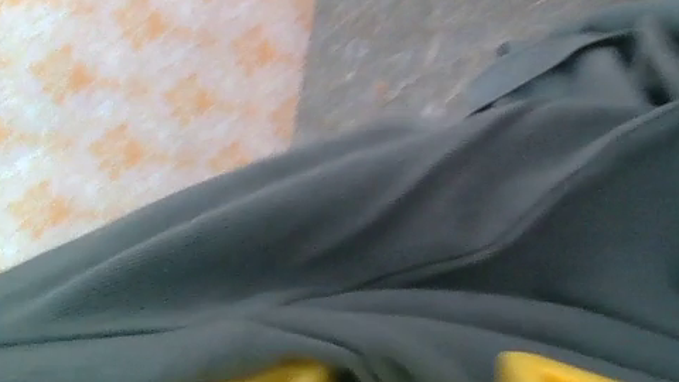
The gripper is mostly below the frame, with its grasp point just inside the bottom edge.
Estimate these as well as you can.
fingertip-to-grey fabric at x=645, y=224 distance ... 9.6 centimeters
